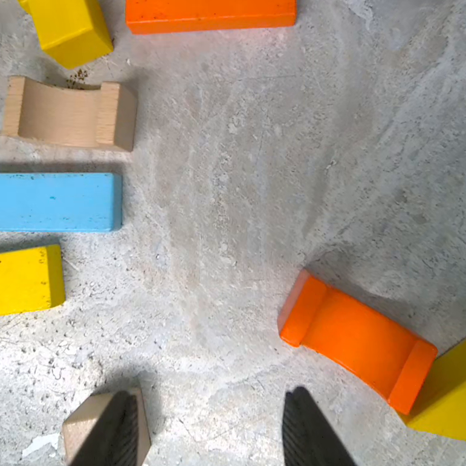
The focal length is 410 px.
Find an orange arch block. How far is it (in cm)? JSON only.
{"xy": [325, 322], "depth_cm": 18.9}
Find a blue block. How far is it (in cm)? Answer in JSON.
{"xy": [59, 201], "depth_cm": 21.1}
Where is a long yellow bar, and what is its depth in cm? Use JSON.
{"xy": [3, 284], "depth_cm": 21.1}
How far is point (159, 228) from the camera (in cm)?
21.8
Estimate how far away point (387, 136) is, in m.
0.210
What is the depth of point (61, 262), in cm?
22.3
